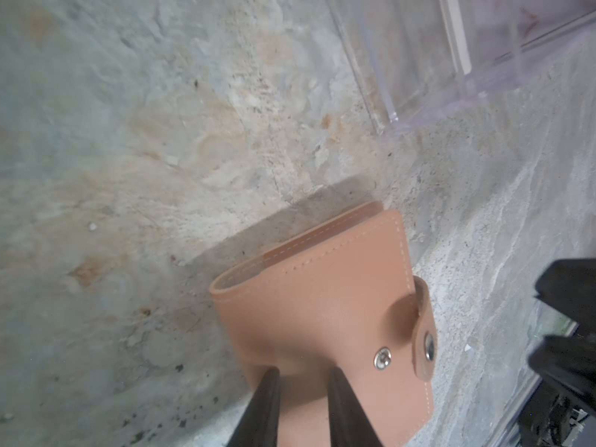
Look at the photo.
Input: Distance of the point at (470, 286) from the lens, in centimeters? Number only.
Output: 16.0
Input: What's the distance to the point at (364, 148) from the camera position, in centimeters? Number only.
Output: 10.7
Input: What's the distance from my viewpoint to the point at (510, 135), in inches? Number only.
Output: 6.3
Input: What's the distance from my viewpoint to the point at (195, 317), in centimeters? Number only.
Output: 8.3
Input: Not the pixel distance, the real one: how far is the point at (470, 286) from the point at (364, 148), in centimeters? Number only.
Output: 12.2
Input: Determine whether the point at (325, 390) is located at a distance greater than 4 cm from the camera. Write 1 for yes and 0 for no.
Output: 1
